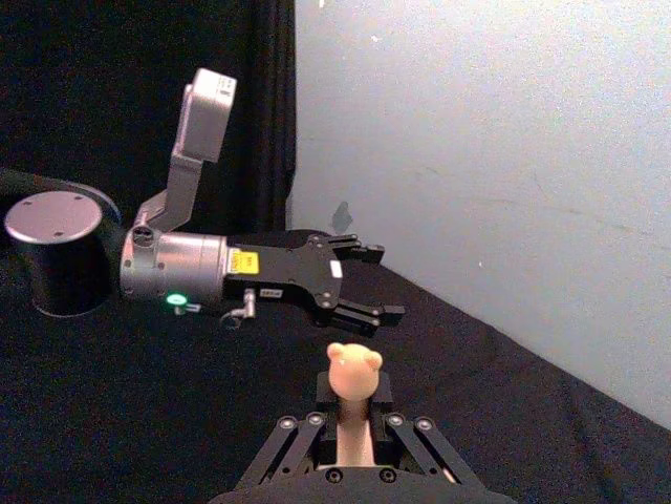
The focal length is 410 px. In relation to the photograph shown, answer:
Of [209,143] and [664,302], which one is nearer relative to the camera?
[209,143]

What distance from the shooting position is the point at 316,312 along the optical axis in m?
0.329

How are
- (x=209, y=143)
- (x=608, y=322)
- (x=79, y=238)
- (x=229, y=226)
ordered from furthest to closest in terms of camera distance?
1. (x=229, y=226)
2. (x=608, y=322)
3. (x=79, y=238)
4. (x=209, y=143)

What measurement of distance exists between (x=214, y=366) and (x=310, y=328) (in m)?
0.133

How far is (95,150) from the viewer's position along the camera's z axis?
31.48 inches

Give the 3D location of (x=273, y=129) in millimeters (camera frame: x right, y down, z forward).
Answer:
(-134, -271, 915)

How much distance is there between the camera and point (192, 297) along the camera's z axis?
1.052 feet

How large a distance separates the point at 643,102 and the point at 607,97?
0.109ft

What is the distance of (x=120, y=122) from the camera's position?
0.804m

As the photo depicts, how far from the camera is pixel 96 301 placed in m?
0.316

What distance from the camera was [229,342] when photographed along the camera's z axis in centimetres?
47.9

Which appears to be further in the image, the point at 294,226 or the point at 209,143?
the point at 294,226

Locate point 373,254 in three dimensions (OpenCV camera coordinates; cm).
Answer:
(3.9, 0.2, 40.0)

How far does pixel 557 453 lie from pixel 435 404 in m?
0.111

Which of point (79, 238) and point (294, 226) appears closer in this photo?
point (79, 238)

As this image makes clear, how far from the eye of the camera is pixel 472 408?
0.408 metres

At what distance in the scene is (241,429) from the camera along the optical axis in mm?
359

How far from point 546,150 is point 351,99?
39.0cm

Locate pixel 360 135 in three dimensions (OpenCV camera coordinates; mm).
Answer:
(49, -211, 751)

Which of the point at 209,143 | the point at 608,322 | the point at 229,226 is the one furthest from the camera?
the point at 229,226

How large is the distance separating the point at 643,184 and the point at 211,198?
790 millimetres

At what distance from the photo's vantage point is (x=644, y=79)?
38.6cm

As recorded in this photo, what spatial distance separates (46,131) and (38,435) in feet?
2.063
